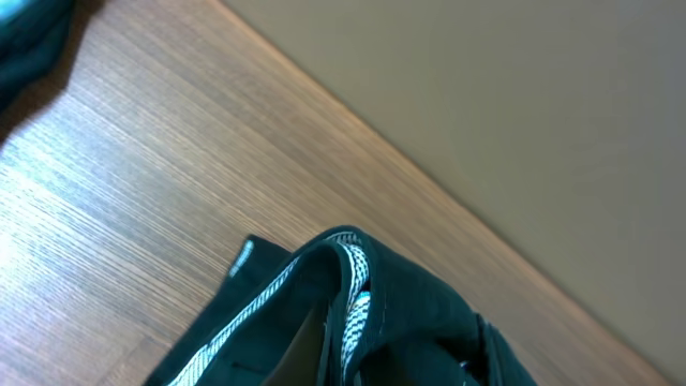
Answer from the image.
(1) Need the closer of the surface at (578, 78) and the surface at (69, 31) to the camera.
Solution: The surface at (578, 78)
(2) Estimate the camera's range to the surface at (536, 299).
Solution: ~0.410 m
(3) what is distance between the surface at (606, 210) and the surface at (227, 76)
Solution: ~0.380 m
